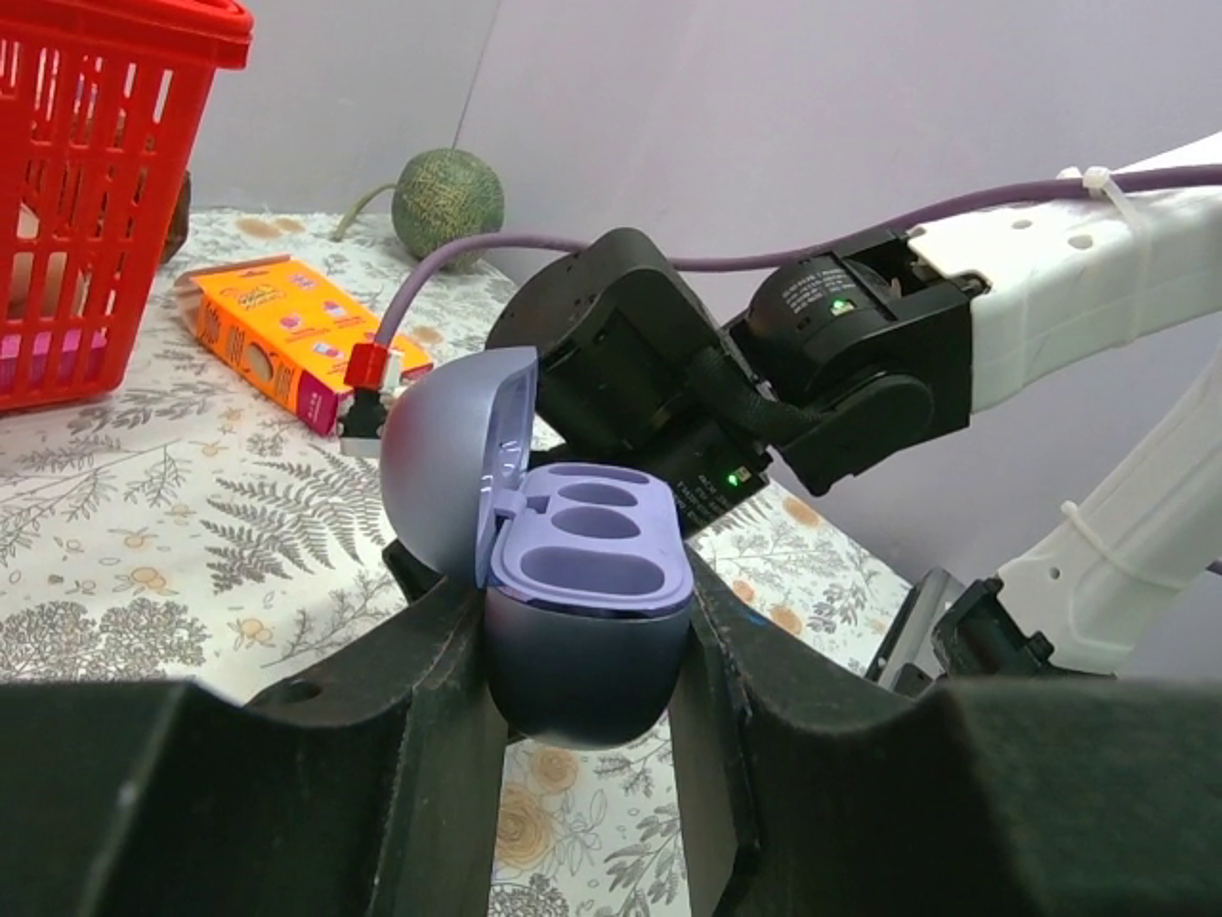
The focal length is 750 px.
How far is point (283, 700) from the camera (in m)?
0.071
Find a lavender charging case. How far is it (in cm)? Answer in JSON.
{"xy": [569, 545], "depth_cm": 10.0}
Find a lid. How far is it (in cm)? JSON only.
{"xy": [455, 434], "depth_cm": 10.0}
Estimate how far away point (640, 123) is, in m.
0.794
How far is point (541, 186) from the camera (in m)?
0.880
